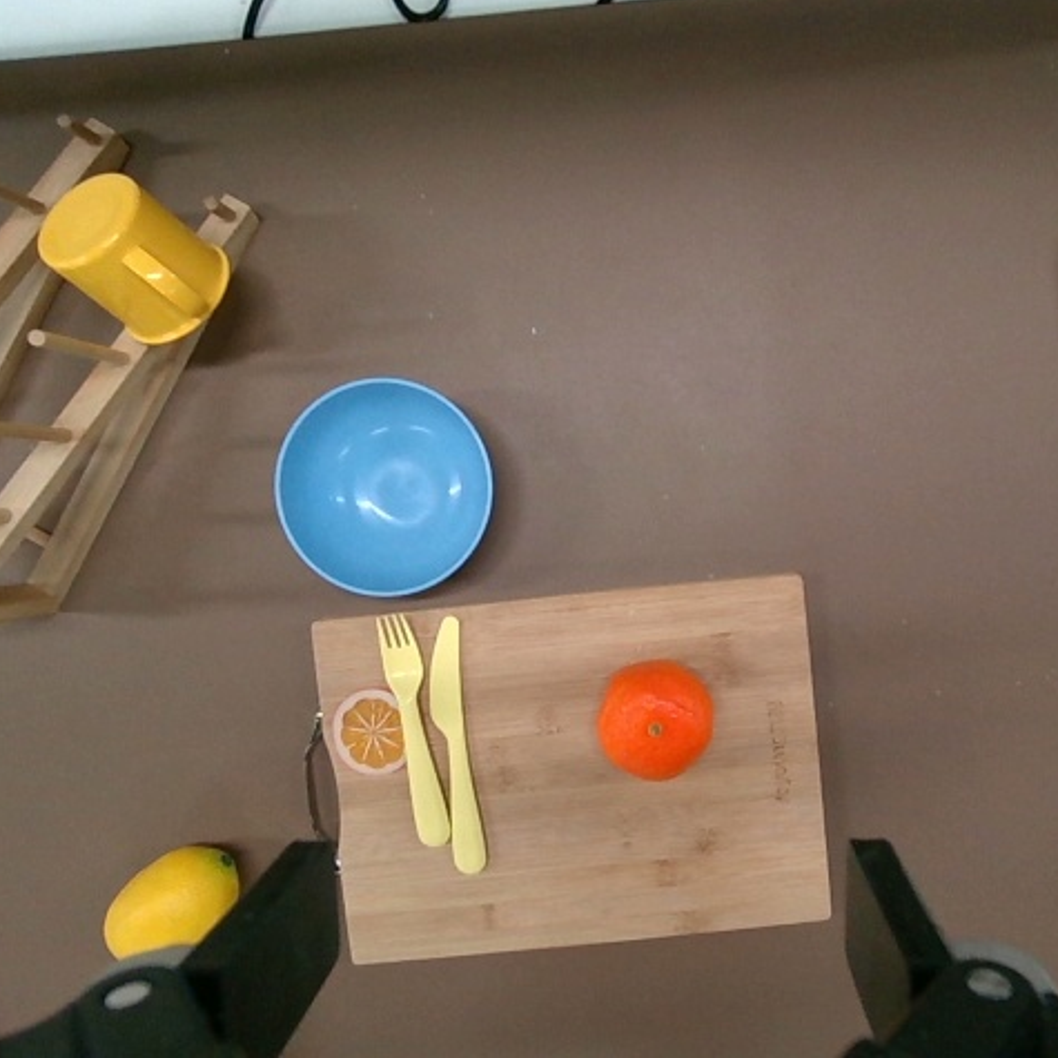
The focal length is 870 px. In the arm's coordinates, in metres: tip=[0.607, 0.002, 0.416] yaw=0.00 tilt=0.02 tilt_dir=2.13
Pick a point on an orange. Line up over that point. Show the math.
Orange: pixel (658, 711)
Where the gripper would land: (641, 579)
Offset right in the picture ≈ 0.010 m
Offset up in the picture ≈ -0.070 m
Picture right, in the arm's axes = (cos(yaw), sin(yaw)) = (cos(0.00), sin(0.00)) = (1.000, 0.000)
Picture up, in the arm's axes = (-sin(yaw), cos(yaw)) = (0.000, 1.000)
Move = offset right × picture right + offset up × picture up = 0.010 × (1.000, 0.000) + (-0.070) × (0.000, 1.000) = (0.010, -0.070) m
Target = tip + move = (0.607, 0.002) + (0.010, -0.070) = (0.617, -0.068) m
Distance to move = √(0.010² + (-0.070)²) = 0.071 m
Lined up before the move (within 0.02 m)? 0.071 ≥ 0.02, so no
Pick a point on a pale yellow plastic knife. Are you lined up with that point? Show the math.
Pale yellow plastic knife: pixel (446, 680)
Where the gripper would land: (641, 579)
Offset right in the picture ≈ -0.131 m
Offset up in the picture ≈ -0.062 m
Picture right, in the arm's axes = (cos(yaw), sin(yaw)) = (cos(0.00), sin(0.00)) = (1.000, 0.000)
Picture up, in the arm's axes = (-sin(yaw), cos(yaw)) = (0.000, 1.000)
Move = offset right × picture right + offset up × picture up = -0.131 × (1.000, 0.000) + (-0.062) × (0.000, 1.000) = (-0.131, -0.062) m
Target = tip + move = (0.607, 0.002) + (-0.131, -0.062) = (0.476, -0.060) m
Distance to move = √((-0.131)² + (-0.062)²) = 0.145 m
Lined up (within 0.02 m)? 0.145 ≥ 0.02, so no
